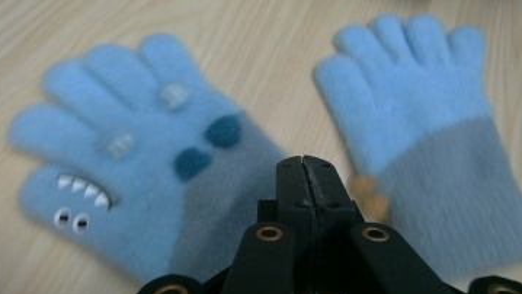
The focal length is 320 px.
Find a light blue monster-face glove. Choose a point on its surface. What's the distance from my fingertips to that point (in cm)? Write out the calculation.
Where the fingertips would meet: at (301, 184), depth ≈ 11.4 cm
Light blue monster-face glove: at (400, 80), depth ≈ 15.0 cm
Forward = object depth - fingertip depth = 15.0 - 11.4 = 3.6 cm
Right of the fingertips ≈ 5.0 cm
Down from the fingertips ≈ -4.7 cm
Straight-line distance = √(forward² + right² + down²) = √(3.6² + 5.0² + (-4.7)²) = 7.7 cm
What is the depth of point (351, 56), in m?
0.157
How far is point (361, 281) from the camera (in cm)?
6.5
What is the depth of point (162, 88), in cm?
13.7
